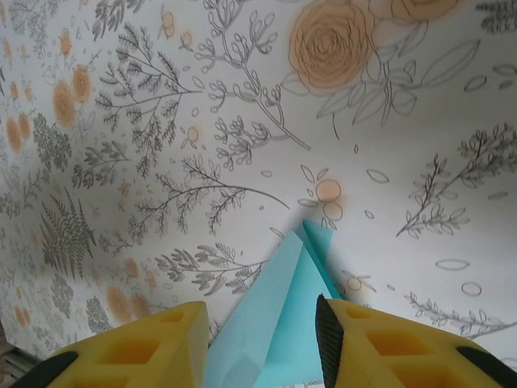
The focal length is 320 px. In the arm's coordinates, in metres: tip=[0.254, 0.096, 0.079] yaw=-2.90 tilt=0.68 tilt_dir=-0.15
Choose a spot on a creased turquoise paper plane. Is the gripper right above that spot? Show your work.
Creased turquoise paper plane: pixel (264, 347)
Spot straight below the gripper: (352, 244)
Error right in the image ≈ -0.044 m
Error up in the image ≈ -0.067 m
Image right, in the arm's axes = (cos(yaw), sin(yaw)) = (cos(-2.90), sin(-2.90)) = (-0.971, -0.239)
Image up, in the arm's axes = (-sin(yaw), cos(yaw)) = (0.239, -0.971)
Move = error right × image right + error up × image up = -0.044 × (-0.971, -0.239) + (-0.067) × (0.239, -0.971) = (0.027, 0.076) m
New position = tip + move = (0.254, 0.096) + (0.027, 0.076) = (0.281, 0.172) m
Distance to move = √(0.027² + 0.076²) = 0.081 m
Lined up (within 0.02 m)? 0.081 ≥ 0.02, so no
